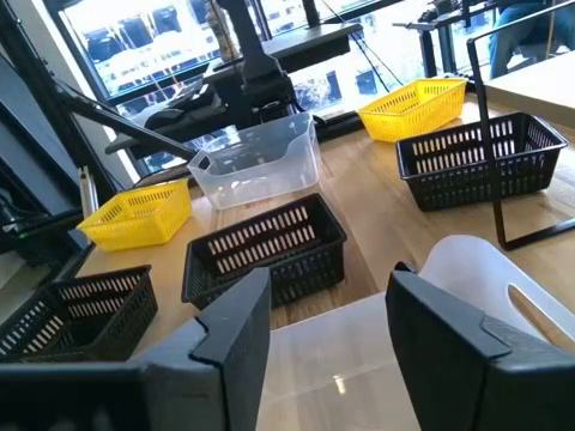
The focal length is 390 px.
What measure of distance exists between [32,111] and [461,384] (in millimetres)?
3057

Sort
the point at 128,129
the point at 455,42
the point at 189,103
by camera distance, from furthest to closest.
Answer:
the point at 455,42
the point at 189,103
the point at 128,129

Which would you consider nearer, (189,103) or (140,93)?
(189,103)

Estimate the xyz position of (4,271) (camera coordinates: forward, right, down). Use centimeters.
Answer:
(312.7, -227.6, 44.7)

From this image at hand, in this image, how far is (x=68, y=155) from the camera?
28.23 inches

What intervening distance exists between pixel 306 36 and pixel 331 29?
7.8 cm

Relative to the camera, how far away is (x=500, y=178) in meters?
0.393

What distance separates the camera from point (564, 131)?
1.614 ft

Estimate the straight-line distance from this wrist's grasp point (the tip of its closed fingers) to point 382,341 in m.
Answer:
0.218

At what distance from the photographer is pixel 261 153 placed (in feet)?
2.315

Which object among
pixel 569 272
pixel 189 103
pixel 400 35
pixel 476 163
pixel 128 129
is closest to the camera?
pixel 569 272

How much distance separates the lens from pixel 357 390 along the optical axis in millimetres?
272

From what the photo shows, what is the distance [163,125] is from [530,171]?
96.2cm

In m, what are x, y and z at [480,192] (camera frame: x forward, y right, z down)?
(0.409, 0.206, -0.025)

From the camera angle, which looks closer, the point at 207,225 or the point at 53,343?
the point at 53,343

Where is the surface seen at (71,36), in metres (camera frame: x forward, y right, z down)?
(3.045, -1.691, -1.402)

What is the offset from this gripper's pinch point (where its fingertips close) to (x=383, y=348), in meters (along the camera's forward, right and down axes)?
(0.187, 0.062, 0.083)

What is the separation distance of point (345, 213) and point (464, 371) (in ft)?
1.399

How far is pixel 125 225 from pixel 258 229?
24.5 cm

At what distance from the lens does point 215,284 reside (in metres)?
0.431

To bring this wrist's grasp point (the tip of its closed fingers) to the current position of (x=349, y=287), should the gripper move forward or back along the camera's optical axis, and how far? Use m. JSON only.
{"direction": "forward", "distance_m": 0.258}

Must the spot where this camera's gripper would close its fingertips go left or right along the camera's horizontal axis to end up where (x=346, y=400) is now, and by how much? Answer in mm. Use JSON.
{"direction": "right", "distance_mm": 29}

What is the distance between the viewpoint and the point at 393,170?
550 mm

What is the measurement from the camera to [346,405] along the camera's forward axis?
26.6 centimetres

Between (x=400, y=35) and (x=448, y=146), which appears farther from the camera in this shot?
(x=400, y=35)

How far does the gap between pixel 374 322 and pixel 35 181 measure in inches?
104.80

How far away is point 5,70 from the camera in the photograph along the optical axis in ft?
8.175
